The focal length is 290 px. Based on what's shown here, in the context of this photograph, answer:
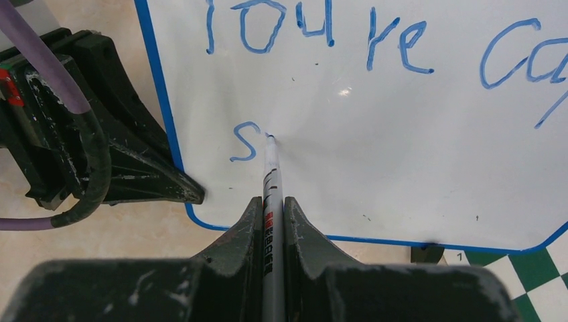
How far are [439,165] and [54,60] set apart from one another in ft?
0.678

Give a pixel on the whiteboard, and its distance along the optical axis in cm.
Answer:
(375, 148), 18.4 cm

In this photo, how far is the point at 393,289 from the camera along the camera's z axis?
0.033 meters

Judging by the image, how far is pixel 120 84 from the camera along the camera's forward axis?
186 millimetres

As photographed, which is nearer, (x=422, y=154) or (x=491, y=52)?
(x=491, y=52)

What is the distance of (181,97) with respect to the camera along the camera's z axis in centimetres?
16.7

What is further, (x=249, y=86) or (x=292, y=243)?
(x=249, y=86)

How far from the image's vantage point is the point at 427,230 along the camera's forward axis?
0.765 ft

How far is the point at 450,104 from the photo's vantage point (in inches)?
6.34

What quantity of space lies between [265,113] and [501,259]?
26.4cm

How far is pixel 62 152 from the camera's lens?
17.0cm

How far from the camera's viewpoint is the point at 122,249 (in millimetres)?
264

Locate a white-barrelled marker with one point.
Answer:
[271, 177]

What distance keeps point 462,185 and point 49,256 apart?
0.353 metres

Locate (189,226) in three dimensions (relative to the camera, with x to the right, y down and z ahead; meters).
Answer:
(-0.087, 0.059, 0.268)

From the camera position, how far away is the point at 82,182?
187 millimetres

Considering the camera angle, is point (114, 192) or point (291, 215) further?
point (114, 192)

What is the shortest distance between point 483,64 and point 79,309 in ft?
0.594

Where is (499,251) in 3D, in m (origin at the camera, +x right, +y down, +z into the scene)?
(0.185, 0.076, 0.246)
